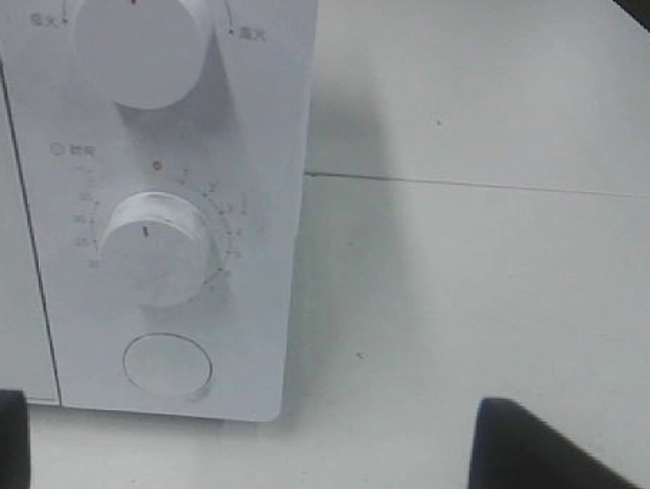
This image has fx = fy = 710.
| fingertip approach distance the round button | 5.9 in |
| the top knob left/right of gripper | left |
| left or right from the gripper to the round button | left |
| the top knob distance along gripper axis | 4.0 in |
